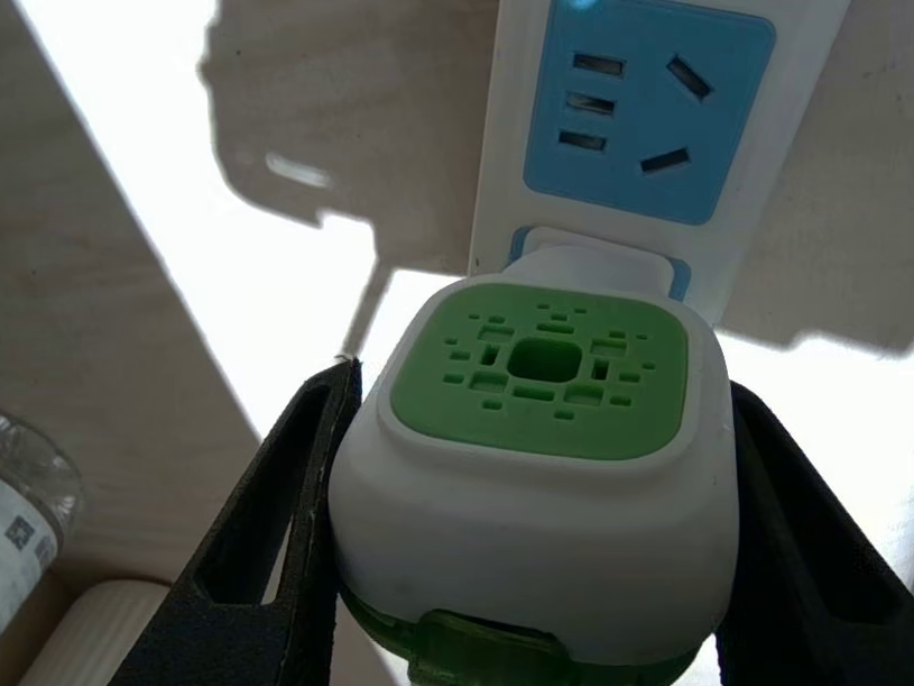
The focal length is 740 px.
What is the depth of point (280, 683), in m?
0.068
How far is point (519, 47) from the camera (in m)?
0.110
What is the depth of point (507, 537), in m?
0.075
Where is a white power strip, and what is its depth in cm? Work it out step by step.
Location: (705, 248)
Edges: (486, 125), (782, 162)
Apparent span = sqrt((782 - 486)**2 + (162 - 125)**2) = 298 px
Actual span ~ 4.6 cm
Depth = focal length * actual span / apparent span = 740 * 4.6 / 298 = 11.4 cm
